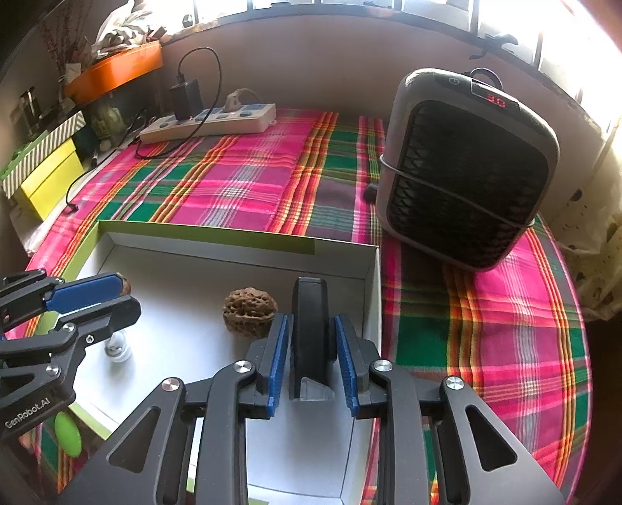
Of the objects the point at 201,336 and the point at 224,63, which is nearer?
the point at 201,336

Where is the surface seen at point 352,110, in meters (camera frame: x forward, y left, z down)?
(0.375, -0.080, -0.278)

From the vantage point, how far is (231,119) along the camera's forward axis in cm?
29.5

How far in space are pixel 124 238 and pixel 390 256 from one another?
23.1 centimetres

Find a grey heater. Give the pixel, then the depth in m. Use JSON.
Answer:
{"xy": [467, 167], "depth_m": 0.107}

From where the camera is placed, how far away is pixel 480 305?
5.79 inches

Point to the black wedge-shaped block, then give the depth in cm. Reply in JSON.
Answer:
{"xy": [310, 334], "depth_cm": 11.2}

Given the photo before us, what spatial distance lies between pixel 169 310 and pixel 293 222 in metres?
0.120

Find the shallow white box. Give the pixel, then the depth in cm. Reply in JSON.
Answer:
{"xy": [233, 248], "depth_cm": 15.5}

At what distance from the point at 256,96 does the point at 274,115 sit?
0.330 feet

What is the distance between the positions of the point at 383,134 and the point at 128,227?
1.126ft

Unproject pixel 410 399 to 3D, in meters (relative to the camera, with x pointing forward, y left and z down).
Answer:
(0.060, -0.031, 0.043)

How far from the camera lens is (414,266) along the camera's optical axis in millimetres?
168

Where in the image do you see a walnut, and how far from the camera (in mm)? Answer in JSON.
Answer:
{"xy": [250, 310], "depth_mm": 121}

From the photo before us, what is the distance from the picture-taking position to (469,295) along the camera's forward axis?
0.500 ft

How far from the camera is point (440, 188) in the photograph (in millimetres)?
125

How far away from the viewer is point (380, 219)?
0.569ft

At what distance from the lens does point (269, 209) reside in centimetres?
20.4

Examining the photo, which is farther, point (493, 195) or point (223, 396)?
point (493, 195)

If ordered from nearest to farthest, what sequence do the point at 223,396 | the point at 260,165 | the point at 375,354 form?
the point at 223,396, the point at 375,354, the point at 260,165

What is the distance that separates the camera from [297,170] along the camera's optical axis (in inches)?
9.54
